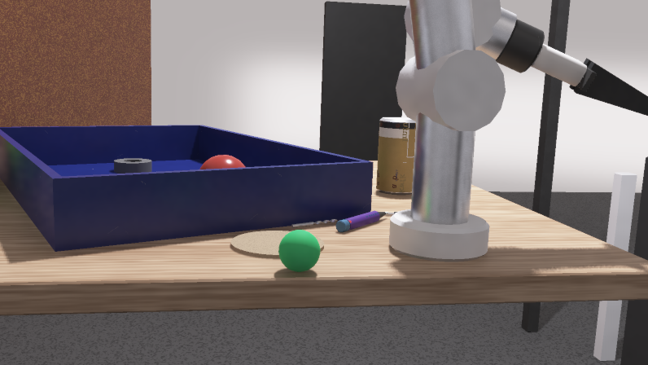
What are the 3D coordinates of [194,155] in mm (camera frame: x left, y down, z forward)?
(274, -58, 1323)

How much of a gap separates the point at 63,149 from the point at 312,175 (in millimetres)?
619

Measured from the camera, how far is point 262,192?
0.753m

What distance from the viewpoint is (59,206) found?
629mm

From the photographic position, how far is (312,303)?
1.927 ft

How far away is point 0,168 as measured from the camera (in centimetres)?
102.1

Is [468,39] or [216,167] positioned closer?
[468,39]

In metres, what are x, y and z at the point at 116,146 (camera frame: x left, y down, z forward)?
(0.408, -0.071, 1.232)

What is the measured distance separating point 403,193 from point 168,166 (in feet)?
1.551

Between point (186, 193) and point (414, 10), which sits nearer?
point (414, 10)

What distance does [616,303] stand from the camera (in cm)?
228.7

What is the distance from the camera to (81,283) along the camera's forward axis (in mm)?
548

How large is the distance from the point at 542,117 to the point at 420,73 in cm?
195.8

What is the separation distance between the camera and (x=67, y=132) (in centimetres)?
117.8

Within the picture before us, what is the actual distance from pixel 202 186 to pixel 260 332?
1.841 m

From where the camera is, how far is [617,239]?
2242mm

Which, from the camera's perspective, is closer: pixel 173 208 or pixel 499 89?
pixel 499 89
